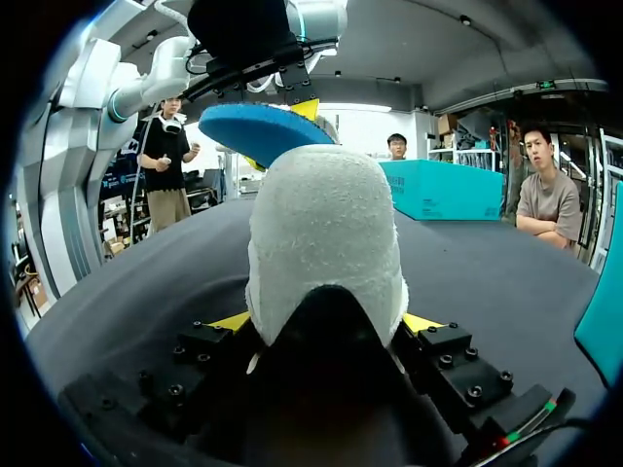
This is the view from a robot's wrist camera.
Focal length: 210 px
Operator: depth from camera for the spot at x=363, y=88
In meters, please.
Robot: about 3.91 m
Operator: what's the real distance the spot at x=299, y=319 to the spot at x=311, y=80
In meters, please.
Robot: about 5.39 m
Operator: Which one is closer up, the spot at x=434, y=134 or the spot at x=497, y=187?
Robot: the spot at x=497, y=187
